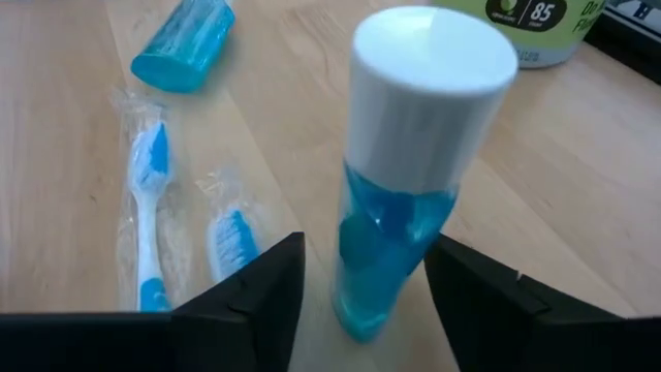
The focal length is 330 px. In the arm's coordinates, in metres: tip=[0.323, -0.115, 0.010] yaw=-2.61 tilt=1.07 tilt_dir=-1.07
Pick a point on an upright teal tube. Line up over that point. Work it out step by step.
Upright teal tube: at (398, 227)
Where the gripper would land: (365, 244)
Error right in the picture ≈ -0.002 m
Error up in the picture ≈ -0.022 m (measured parallel to the ground, though from here the point appears above the landing spot)
Picture right, in the arm's axes = (cos(yaw), sin(yaw)) = (cos(-2.61), sin(-2.61)) = (-0.862, -0.507)
Picture up, in the arm's axes = (-sin(yaw), cos(yaw)) = (0.507, -0.862)
Move = error right × picture right + error up × picture up = -0.002 × (-0.862, -0.507) + (-0.022) × (0.507, -0.862) = (-0.009, 0.020) m
Goal = tip + move = (0.323, -0.115) + (-0.009, 0.020) = (0.314, -0.095) m
Length of the move = √((-0.009)² + 0.020²) = 0.022 m
Lined up to begin with (within 0.02 m)? 0.022 ≥ 0.02, so no
